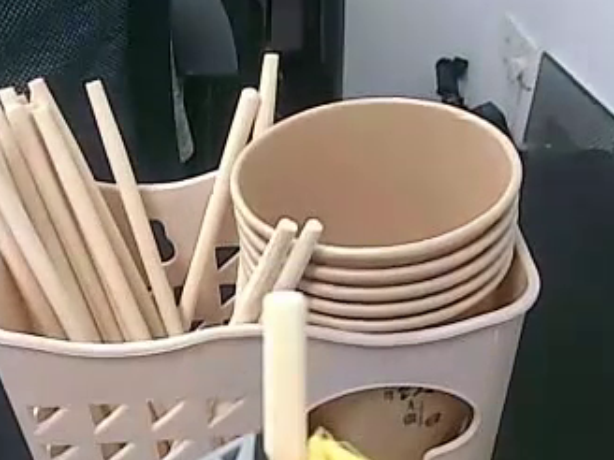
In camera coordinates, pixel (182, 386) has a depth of 23.3 cm.
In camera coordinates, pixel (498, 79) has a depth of 149.9 cm.
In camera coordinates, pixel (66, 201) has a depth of 25.8 cm.
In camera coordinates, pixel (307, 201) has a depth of 26.6 cm.
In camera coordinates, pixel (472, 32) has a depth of 155.6 cm.
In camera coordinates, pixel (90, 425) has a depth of 24.2 cm.
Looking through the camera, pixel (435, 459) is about 26.4 cm away.
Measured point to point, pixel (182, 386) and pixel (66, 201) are 6.9 cm apart.
